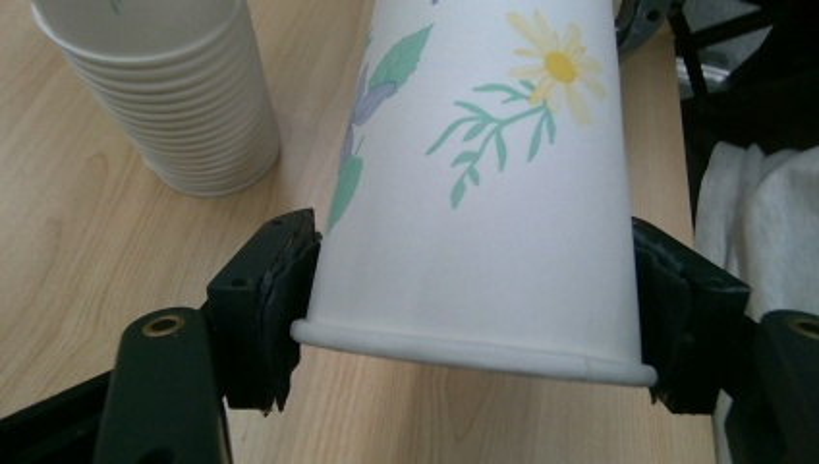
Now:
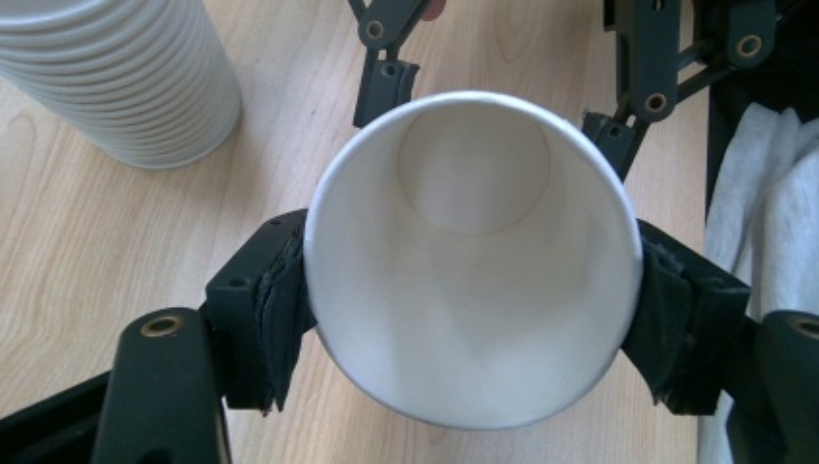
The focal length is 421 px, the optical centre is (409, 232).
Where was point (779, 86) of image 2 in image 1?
[740, 125]
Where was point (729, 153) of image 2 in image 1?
[704, 182]
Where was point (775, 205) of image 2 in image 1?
[750, 218]
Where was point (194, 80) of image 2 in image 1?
[250, 116]
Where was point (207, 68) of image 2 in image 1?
[260, 108]
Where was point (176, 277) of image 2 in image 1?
hidden
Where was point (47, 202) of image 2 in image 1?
[113, 224]
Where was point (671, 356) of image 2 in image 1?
on the gripper
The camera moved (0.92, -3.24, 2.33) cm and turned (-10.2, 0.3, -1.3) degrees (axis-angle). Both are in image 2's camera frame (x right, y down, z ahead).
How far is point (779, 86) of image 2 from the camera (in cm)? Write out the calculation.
Match in image 1: (740, 125)
Lens distortion: small
Corrected for the turn = (740, 125) rotated by (10.2, -0.3, 1.3) degrees = (760, 49)
Disparity in y = 49 - 86 = -37 px
Pixels from centre = 49 - 232 = -183 px
Depth = (focal length * move down - pixels from centre * move ahead) / disparity = (421 * (-3.24) - (-183) * 2.33) / (-37) = (-1364.04 - (-426.39)) / (-37) = -937.65 / (-37) = 25.3 cm
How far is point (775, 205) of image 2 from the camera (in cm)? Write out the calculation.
Match in image 1: (750, 218)
Lens distortion: small
Corrected for the turn = (750, 218) rotated by (10.2, -0.3, 1.3) degrees = (754, 150)
Disparity in y = 150 - 205 = -55 px
Pixels from centre = 150 - 232 = -82 px
Depth = (focal length * move down - pixels from centre * move ahead) / disparity = (421 * (-3.24) - (-82) * 2.33) / (-55) = (-1364.04 - (-191.06)) / (-55) = -1172.98 / (-55) = 21.3 cm
